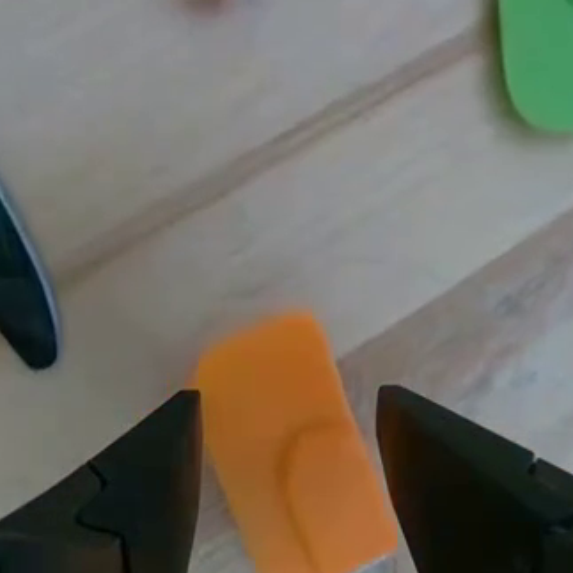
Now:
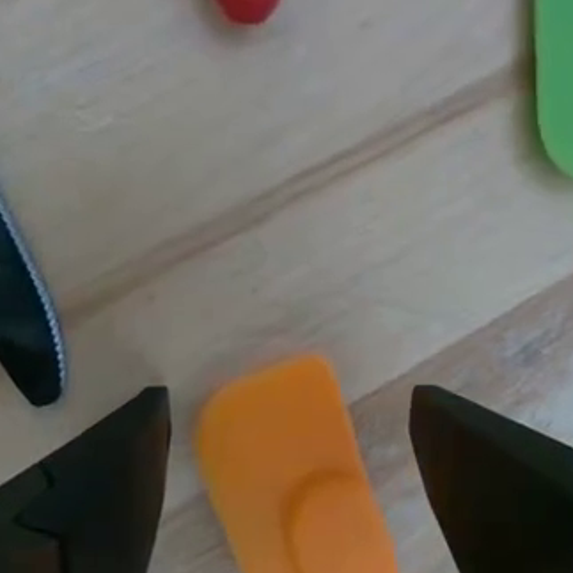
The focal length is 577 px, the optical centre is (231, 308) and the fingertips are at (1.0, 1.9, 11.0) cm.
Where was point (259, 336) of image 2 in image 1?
[245, 295]
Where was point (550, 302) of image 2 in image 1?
[528, 254]
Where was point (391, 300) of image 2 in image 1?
[372, 257]
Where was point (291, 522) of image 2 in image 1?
[286, 476]
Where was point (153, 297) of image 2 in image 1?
[141, 261]
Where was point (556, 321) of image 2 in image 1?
[534, 273]
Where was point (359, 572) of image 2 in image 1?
[355, 520]
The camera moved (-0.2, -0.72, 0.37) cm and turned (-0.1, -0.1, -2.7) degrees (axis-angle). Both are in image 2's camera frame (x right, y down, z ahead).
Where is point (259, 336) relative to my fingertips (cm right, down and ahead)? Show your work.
In image 1: (245, 295)
Lens distortion: small
Without the rotation = (245, 295) rotated by (0.1, 0.1, 2.7) degrees = (247, 295)
Parallax in y = 295 - 336 = -41 px
Pixels from centre = 295 - 308 = -13 px
Depth = (focal length × move down - pixels from centre × move ahead) / parallax = (577 × (-0.72) - (-13) × 0.37) / (-41) = (-415.44 - (-4.81)) / (-41) = -410.63 / (-41) = 10.0 cm
Right of the camera = (x - centre x) × depth / focal length = (259 - 231) × 10.0 / 577 = 0.5 cm
Down from the camera = (y - centre y) × depth / focal length = (336 - 308) × 10.0 / 577 = 0.5 cm
Offset = (right, down, depth) - fingertips = (0.5, 0.5, 10.0) - (1.0, 1.9, 11.0) = (-0.5, -1.4, -1.0) cm
Between the fingers? maybe
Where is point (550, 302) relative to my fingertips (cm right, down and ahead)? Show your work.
In image 1: (528, 254)
Lens distortion: small
Without the rotation = (528, 254) rotated by (0.1, 0.1, 2.7) degrees = (532, 267)
Parallax in y = 267 - 302 = -35 px
Pixels from centre = 267 - 308 = -41 px
Depth = (focal length × move down - pixels from centre × move ahead) / parallax = (577 × (-0.72) - (-41) × 0.37) / (-35) = (-415.44 - (-15.17)) / (-35) = -400.27 / (-35) = 11.4 cm
Right of the camera = (x - centre x) × depth / focal length = (550 - 231) × 11.4 / 577 = 6.3 cm
Down from the camera = (y - centre y) × depth / focal length = (302 - 308) × 11.4 / 577 = -0.1 cm
Offset = (right, down, depth) - fingertips = (6.3, -0.1, 11.4) - (1.0, 1.9, 11.0) = (5.3, -2.0, 0.4) cm
Between the fingers? no
